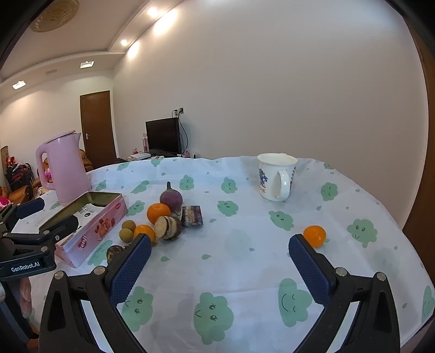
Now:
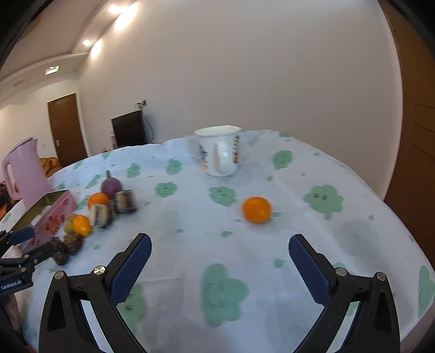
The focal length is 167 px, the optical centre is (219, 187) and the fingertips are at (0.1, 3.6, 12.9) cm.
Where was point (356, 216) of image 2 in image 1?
[385, 246]
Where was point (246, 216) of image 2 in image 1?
[306, 240]
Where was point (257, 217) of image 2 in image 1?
[314, 242]
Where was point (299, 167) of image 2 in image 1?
[343, 201]
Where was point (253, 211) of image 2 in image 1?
[313, 237]
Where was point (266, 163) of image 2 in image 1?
[315, 193]
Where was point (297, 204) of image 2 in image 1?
[342, 233]
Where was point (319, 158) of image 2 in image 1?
[360, 194]
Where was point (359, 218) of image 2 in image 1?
[387, 248]
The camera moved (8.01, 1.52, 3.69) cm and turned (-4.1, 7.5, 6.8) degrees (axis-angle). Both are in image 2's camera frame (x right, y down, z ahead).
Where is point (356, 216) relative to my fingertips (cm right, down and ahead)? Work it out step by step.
Match in image 1: (385, 246)
Lens distortion: too large to triangulate
Estimated depth: about 15.2 cm
Right of the camera: about 16.7 cm
Down from the camera: about 3.6 cm
From the fingertips = (right, down, depth) - fingertips = (16.7, 3.6, 15.2) - (0.1, 3.6, 12.9) = (16.6, 0.0, 2.3) cm
Between the fingers? no
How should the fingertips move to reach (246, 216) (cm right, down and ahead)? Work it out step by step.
Match in image 1: (306, 240)
Lens distortion: too large to triangulate
Estimated depth: about 21.8 cm
Right of the camera = (x - centre x) * depth / focal length = (246 - 219) * 21.8 / 167 = 3.5 cm
Down from the camera = (y - centre y) * depth / focal length = (216 - 187) * 21.8 / 167 = 3.8 cm
From the fingertips = (right, down, depth) - fingertips = (3.5, 3.8, 21.8) - (0.1, 3.6, 12.9) = (3.4, 0.2, 8.9) cm
Between the fingers? no
